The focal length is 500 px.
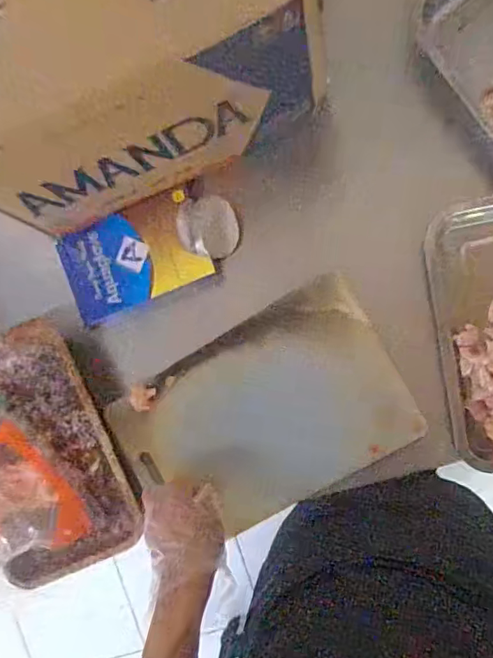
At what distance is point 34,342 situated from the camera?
2.310ft

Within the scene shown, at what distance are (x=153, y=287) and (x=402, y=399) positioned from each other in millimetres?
331

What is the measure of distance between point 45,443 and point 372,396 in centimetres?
43.6

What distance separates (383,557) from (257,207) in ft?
1.403

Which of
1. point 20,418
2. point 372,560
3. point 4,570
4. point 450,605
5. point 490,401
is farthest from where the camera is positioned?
point 20,418

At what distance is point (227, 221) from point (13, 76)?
24.4 centimetres

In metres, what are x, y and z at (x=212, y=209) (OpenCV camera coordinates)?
(-0.037, -0.134, 0.629)

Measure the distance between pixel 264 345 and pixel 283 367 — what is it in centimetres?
3.7

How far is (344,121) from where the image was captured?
621mm

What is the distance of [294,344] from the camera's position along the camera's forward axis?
24.77 inches

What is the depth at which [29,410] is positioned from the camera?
2.272ft

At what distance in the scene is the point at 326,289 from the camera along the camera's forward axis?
0.611m

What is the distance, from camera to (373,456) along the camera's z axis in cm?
56.0

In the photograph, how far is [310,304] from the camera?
2.033 feet

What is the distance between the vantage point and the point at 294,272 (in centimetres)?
66.7

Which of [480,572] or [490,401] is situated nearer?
[480,572]

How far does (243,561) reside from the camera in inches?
20.83

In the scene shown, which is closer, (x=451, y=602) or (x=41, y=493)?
(x=451, y=602)

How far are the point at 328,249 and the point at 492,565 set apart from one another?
417 millimetres

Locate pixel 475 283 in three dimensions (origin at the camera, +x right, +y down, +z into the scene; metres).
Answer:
(0.265, -0.052, 0.572)

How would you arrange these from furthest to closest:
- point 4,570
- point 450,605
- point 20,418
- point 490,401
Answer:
point 20,418 > point 4,570 > point 490,401 > point 450,605

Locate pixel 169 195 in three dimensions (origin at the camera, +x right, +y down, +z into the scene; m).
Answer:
(-0.086, -0.149, 0.632)

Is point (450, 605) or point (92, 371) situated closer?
point (450, 605)
